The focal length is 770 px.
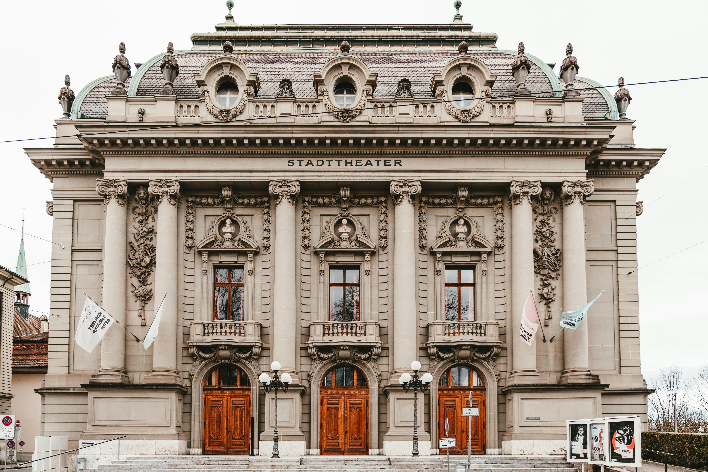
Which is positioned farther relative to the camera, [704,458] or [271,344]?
[271,344]

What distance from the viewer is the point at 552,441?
29797 millimetres

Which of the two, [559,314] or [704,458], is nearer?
[704,458]

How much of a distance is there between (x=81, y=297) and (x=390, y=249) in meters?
13.7

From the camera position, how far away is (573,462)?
86.3 feet

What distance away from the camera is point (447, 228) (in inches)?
1309

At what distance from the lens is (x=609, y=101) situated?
118 feet

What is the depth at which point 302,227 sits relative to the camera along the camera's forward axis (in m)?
33.2

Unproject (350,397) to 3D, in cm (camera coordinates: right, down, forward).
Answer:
(-13, 673, 3203)

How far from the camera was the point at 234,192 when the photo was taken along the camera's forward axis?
33.5 meters

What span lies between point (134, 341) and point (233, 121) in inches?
399

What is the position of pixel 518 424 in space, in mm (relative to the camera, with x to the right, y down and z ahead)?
(6470, 7406, 30203)

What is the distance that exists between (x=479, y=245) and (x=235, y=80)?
1283 cm

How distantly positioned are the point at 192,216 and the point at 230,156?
3.13 metres

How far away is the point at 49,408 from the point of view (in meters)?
32.4

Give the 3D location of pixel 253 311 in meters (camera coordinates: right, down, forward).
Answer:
(-4.25, 3.20, 32.59)

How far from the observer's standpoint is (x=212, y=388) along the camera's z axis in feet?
106

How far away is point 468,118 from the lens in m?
32.9

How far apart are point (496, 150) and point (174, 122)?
13.8m

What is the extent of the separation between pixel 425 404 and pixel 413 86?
14.4 meters
